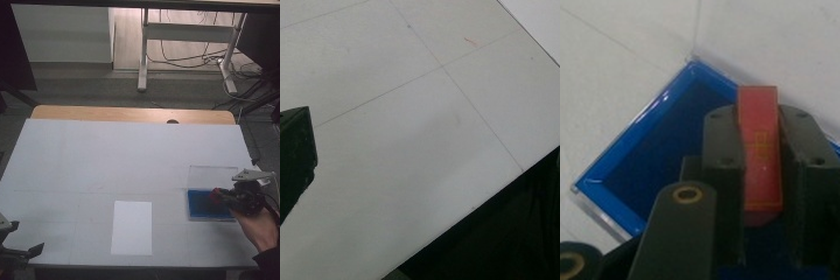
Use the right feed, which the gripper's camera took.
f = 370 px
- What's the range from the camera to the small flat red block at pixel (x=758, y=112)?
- Approximately 4.0 inches.
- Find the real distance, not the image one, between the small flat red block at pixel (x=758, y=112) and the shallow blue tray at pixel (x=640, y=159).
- Approximately 3.1 inches.
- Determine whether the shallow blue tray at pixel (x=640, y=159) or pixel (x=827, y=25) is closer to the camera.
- The shallow blue tray at pixel (x=640, y=159).
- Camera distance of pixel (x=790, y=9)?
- Approximately 8.2 inches.
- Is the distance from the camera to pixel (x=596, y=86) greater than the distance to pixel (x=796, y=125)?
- Yes.
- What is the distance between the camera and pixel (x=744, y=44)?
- Approximately 8.0 inches.
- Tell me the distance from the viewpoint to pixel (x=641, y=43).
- Approximately 8.4 inches.
